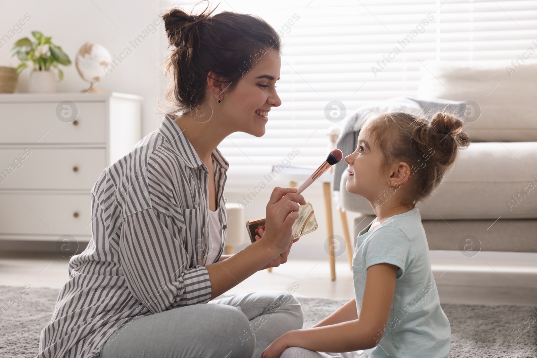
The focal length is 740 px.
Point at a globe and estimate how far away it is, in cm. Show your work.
Location: (92, 64)
Opposite edges: (90, 92), (93, 43)
Size in pixels = √((93 - 90)² + (92 - 43)²) = 49 px
Actual size ≈ 26.0 cm
Depth = focal length × actual size / size in pixels = 740 × 26.0 / 49 = 392.7 cm
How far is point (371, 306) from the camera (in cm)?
160.0
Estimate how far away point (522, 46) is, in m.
3.889
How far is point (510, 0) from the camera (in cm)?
389.1
